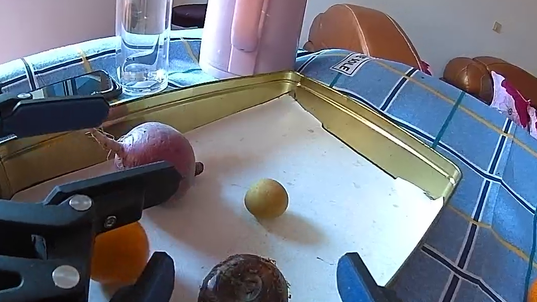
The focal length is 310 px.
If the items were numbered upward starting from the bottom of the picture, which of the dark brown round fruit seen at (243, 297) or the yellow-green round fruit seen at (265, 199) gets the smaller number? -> the dark brown round fruit
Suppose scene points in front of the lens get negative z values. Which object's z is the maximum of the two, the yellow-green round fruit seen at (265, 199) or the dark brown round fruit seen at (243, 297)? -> the dark brown round fruit
